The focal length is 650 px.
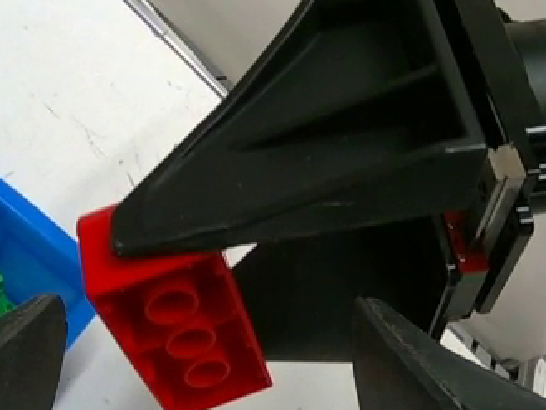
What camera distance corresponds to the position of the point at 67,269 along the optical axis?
336mm

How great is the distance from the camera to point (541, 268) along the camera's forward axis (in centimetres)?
70.1

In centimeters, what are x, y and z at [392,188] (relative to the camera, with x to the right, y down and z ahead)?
(2.4, -0.3, 13.4)

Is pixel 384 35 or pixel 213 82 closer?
pixel 384 35

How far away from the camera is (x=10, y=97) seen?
0.47m

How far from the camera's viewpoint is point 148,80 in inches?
22.88

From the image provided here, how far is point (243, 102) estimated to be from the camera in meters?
0.16

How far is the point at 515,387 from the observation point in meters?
0.09

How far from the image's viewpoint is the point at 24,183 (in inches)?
17.26

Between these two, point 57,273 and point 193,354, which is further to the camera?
point 57,273

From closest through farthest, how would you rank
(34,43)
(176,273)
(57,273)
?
(176,273) → (57,273) → (34,43)

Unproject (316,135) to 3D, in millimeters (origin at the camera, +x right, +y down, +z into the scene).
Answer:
(9, -16, 149)

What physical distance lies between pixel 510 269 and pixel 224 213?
8.1 centimetres

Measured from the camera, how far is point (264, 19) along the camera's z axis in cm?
68.4

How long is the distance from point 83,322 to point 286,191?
0.21 m

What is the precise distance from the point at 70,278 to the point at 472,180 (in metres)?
0.26

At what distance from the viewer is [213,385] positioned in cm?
17.4

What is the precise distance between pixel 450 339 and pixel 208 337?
550mm

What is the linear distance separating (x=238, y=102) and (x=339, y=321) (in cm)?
8.4

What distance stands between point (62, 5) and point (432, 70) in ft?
1.63

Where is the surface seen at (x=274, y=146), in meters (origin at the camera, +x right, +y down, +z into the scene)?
(0.000, -0.013, 0.149)

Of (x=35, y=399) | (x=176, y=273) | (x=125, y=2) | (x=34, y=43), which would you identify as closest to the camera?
(x=35, y=399)

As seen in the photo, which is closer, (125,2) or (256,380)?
(256,380)
